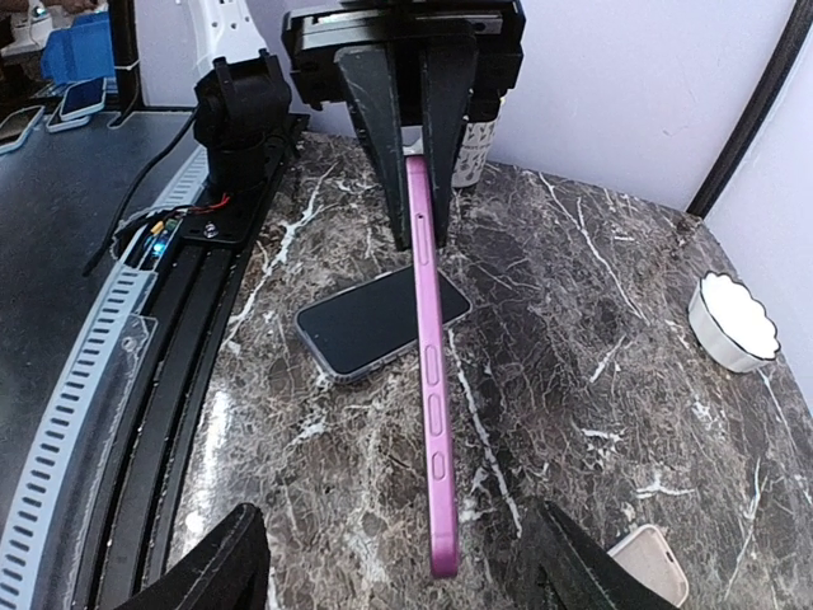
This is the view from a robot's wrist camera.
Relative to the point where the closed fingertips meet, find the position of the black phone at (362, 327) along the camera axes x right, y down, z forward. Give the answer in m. (-0.026, -0.035, 0.255)
